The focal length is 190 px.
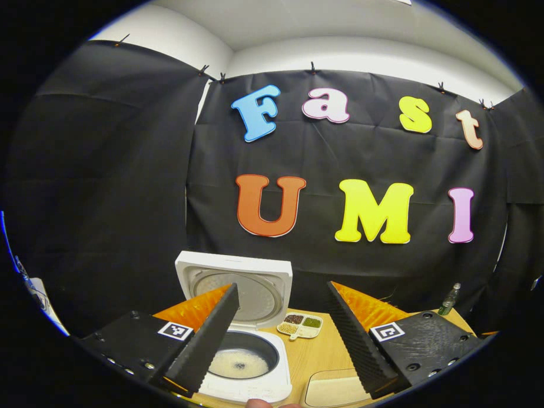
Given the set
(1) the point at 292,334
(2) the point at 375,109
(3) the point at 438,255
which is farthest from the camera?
(2) the point at 375,109

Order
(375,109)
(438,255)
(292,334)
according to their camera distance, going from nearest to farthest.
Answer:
(292,334) < (438,255) < (375,109)

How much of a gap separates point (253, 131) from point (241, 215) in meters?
0.454

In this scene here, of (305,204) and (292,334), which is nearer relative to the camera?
(292,334)

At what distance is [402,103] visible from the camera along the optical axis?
612 mm

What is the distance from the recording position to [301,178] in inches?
30.69

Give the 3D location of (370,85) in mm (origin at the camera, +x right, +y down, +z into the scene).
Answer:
(469, -681, 662)

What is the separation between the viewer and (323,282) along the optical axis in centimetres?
71.5

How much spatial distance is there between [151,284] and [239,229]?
1.761 feet

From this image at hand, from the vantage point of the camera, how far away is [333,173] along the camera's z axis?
2.445 feet

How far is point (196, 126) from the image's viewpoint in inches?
34.39

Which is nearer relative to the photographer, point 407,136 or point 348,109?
point 407,136

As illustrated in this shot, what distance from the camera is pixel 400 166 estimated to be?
65.3 centimetres

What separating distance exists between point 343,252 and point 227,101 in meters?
1.038

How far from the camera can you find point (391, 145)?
660 mm

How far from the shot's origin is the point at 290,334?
0.474 meters

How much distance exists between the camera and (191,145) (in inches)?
34.13

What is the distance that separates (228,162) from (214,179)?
112mm

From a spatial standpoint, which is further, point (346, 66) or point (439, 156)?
point (346, 66)

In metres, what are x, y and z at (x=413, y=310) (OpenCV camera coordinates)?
(0.653, 0.587, 0.562)

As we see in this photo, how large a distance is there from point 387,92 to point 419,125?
0.821 feet

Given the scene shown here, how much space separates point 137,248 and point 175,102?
0.786m

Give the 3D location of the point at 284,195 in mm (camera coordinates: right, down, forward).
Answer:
(51, -40, 793)
